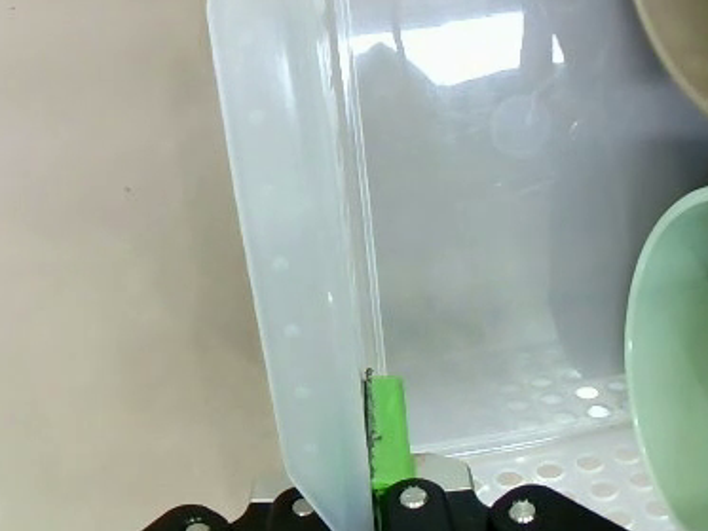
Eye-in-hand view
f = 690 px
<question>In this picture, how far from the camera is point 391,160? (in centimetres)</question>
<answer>16.6 cm</answer>
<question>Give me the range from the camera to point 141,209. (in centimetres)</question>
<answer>16.4 cm</answer>
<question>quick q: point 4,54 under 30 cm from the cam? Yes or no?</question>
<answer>yes</answer>
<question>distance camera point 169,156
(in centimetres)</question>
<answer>15.9 cm</answer>
